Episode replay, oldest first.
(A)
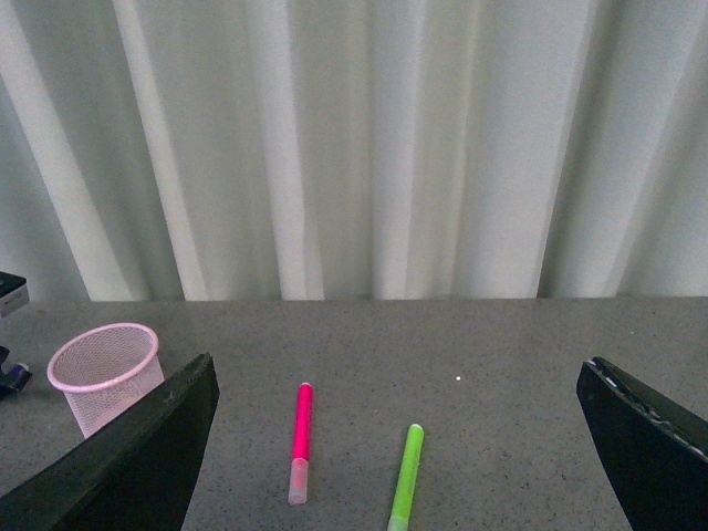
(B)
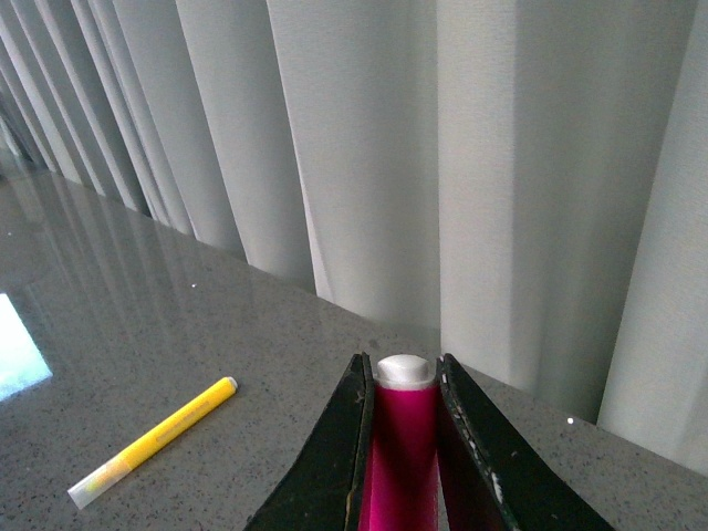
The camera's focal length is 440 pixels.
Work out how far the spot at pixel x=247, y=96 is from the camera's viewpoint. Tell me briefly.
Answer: Approximately 0.446 meters.
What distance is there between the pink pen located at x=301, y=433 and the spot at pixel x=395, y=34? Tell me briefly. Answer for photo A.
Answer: Straight line: 0.433 meters.
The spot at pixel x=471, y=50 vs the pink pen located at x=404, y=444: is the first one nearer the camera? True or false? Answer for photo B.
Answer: False
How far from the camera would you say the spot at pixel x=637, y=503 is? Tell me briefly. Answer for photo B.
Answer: Maybe 0.262 meters.
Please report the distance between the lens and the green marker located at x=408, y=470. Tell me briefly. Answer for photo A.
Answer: The green marker located at x=408, y=470 sits about 0.385 meters away.
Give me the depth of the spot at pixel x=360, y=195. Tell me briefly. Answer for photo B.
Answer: 0.402 meters, roughly.
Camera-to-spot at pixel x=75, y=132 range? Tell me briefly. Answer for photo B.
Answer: 0.895 meters.
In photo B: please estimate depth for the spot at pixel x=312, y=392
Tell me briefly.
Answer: Roughly 0.376 meters from the viewpoint.
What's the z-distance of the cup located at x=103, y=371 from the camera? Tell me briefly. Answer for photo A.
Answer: It's roughly 0.421 meters from the lens.
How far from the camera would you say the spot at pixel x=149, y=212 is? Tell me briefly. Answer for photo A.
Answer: Roughly 0.636 meters.
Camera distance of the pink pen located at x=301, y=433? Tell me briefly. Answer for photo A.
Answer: 0.420 meters or so.
